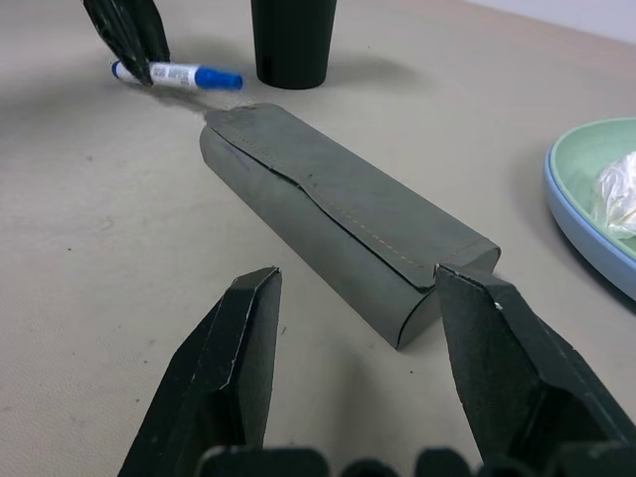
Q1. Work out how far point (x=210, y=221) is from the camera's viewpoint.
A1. 16.3 centimeters

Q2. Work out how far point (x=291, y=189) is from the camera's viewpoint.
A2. 14.5 centimeters

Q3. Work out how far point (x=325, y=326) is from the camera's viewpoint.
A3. 12.7 centimeters

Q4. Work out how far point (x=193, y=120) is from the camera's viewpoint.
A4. 21.6 centimeters

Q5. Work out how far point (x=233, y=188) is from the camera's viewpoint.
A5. 17.7 centimeters

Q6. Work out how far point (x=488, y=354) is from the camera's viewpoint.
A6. 7.3 centimeters

